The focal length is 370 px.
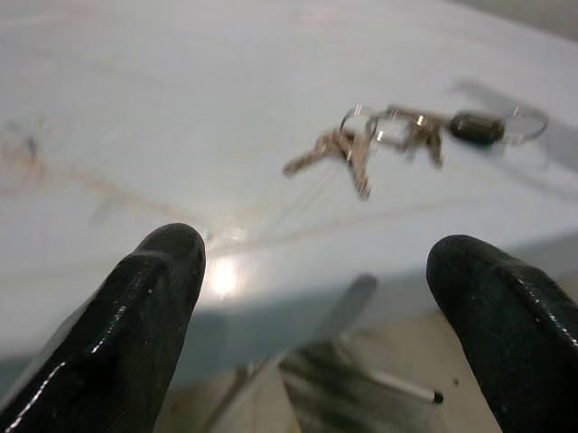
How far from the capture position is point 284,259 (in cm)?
13.8

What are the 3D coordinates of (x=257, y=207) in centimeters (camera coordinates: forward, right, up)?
(15.7, -1.4, 0.4)

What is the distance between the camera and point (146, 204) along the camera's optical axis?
0.495ft

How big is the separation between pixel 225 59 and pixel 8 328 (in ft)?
0.819

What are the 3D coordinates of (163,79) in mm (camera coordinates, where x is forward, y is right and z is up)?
(248, -87, 95)

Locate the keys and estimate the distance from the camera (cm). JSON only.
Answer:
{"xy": [360, 153], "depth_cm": 19.9}

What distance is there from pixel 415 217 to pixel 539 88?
25.2cm

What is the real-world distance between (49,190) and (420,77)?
0.936 ft

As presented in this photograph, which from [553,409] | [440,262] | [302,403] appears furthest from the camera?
[302,403]

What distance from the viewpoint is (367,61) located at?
32.7 centimetres

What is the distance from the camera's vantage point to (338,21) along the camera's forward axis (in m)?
0.447

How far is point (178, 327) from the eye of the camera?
3.21 inches

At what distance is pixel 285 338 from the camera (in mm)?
141

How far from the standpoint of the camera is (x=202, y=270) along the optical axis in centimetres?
9.9

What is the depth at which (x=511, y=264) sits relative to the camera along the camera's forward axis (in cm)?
7.5

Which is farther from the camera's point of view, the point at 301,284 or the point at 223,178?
the point at 223,178

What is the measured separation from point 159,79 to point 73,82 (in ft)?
0.171

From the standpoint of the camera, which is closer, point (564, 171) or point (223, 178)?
point (223, 178)
